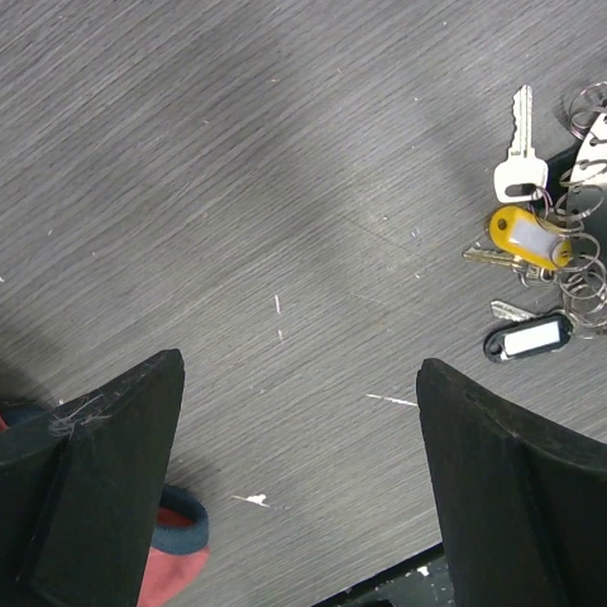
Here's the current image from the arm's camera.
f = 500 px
**Question:** Which lies at a greater distance from the gripper's fingertips, the yellow-tagged key at (515, 230) or the black-tagged key at (546, 334)?
**Answer:** black-tagged key

**Question:** Would a 19 cm forward shift leave the gripper's fingertips short of the plain silver key at (524, 171)? Reply YES or NO.
**Answer:** NO

**Question:** In this image, should the gripper shift left or right to widen the gap between itself and the plain silver key at (524, 171)?
**Answer:** left

**Question:** To bring the plain silver key at (524, 171) over to the black-tagged key at (546, 334), does the robot need to move it down or up in the image?
**Answer:** down

